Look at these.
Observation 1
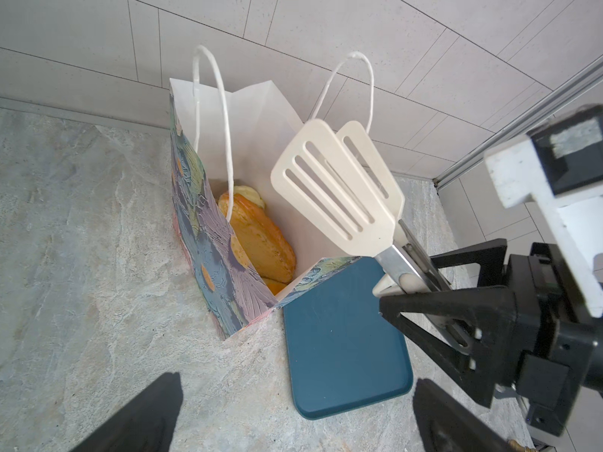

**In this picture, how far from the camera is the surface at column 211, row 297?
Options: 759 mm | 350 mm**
350 mm

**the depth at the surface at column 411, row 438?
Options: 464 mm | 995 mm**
464 mm

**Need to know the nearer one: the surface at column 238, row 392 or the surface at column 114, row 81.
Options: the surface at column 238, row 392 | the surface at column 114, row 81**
the surface at column 238, row 392

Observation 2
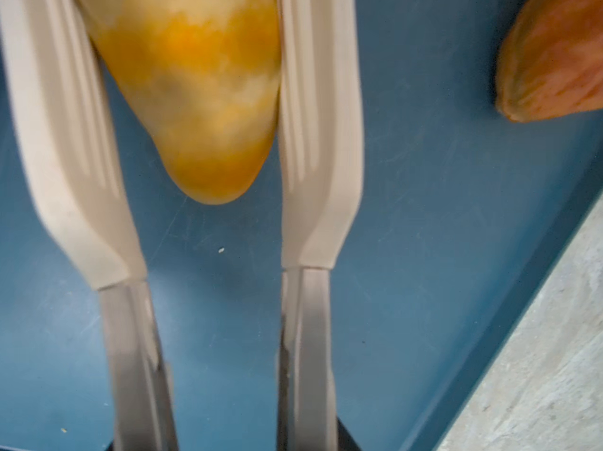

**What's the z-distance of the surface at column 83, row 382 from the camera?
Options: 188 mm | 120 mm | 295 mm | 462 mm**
120 mm

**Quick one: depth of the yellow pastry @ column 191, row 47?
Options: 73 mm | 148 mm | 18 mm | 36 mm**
73 mm

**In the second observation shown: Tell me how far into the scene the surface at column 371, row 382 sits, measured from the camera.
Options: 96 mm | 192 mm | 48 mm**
192 mm

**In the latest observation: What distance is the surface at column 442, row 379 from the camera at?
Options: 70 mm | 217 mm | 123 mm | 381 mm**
217 mm

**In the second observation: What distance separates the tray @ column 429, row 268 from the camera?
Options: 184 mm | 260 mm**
184 mm

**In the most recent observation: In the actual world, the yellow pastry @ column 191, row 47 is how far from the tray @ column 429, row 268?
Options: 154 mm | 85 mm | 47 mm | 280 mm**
154 mm

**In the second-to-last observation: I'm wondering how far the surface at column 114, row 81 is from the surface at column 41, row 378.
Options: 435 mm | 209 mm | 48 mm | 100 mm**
435 mm

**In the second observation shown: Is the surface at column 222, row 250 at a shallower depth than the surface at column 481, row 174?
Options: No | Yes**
Yes

